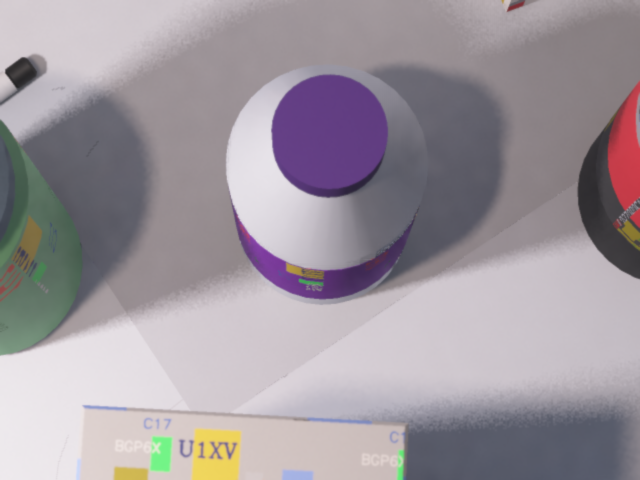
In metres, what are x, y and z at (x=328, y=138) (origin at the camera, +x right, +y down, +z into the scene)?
(0.002, -0.026, 0.489)

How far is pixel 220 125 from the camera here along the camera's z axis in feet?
2.067

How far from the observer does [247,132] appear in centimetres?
52.2

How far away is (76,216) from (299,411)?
0.317 ft

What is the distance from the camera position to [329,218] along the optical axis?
51.1cm

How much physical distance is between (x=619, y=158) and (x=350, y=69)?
8.2 cm

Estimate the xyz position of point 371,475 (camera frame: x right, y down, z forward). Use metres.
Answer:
(0.011, 0.049, 0.395)

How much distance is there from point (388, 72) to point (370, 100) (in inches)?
5.68

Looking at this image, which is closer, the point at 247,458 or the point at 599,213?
the point at 247,458

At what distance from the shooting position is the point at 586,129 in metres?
0.631

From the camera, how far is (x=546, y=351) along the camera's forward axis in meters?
0.620

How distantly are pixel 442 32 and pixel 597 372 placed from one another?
0.123m

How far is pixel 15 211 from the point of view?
49.0cm

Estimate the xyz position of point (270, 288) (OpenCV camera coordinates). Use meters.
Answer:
(-0.016, 0.016, 0.622)

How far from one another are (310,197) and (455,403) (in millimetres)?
137

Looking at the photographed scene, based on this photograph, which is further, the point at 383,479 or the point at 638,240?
the point at 638,240

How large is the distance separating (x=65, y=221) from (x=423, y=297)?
0.398 feet

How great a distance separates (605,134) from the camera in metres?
0.580

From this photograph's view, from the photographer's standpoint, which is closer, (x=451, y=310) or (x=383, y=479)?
(x=383, y=479)

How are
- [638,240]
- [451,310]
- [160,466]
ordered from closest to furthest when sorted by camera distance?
[160,466], [638,240], [451,310]

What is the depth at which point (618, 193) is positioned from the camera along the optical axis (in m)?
0.561

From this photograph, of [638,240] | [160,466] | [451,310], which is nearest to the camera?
[160,466]

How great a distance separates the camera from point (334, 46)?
2.082 ft
